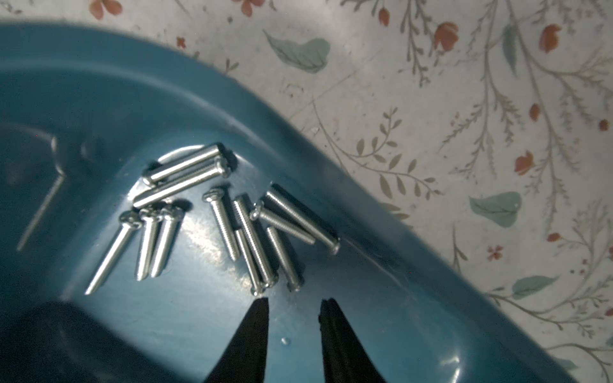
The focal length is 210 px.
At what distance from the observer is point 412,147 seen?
108 millimetres

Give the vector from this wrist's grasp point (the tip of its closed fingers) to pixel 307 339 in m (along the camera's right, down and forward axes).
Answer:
(0.005, 0.031, 0.029)

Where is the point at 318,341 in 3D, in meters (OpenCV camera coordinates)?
(0.012, 0.083, 0.125)

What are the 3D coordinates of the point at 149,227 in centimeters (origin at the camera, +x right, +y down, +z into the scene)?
(-6.5, 1.6, 9.5)

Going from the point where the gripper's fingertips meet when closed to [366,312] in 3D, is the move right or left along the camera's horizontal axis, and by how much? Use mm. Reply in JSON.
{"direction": "right", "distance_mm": 38}

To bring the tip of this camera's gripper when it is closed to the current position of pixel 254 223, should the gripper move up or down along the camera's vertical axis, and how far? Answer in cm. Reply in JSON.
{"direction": "up", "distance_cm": 3.5}

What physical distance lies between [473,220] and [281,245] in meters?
0.109

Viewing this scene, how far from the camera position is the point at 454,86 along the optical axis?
10.3cm

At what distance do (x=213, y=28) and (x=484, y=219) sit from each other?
16.4 cm

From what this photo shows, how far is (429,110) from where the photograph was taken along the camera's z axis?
4.11 inches

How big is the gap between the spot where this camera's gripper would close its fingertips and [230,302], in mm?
41

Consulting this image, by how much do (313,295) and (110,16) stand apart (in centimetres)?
14.6

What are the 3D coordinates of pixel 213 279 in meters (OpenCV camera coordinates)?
(-0.043, 0.043, 0.109)

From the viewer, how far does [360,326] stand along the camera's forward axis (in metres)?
0.125

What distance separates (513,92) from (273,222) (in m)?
0.134

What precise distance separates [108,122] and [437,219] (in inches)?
6.33

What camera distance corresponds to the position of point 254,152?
0.096 m

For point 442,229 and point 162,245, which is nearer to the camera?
point 162,245

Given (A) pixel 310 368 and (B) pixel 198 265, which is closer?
(B) pixel 198 265

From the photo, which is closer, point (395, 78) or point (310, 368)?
point (395, 78)

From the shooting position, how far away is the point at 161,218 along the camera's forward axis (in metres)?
0.094

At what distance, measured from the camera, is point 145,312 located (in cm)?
10.8

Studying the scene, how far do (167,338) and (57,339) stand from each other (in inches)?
1.89

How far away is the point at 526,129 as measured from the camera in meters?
0.112

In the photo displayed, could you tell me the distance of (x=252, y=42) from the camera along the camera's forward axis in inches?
3.53
